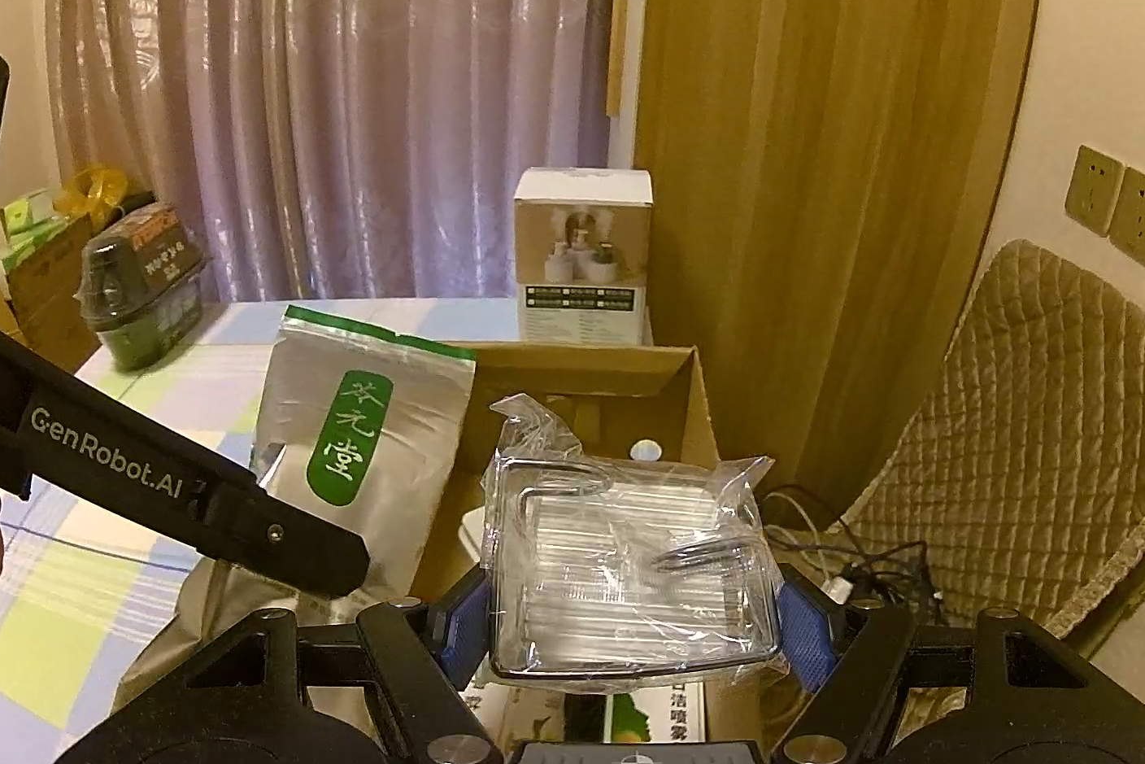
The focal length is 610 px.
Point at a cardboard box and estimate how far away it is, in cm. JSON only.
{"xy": [581, 220], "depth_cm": 55.5}
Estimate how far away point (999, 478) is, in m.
0.626
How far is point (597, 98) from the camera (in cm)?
134.5
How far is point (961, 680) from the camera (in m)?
0.079
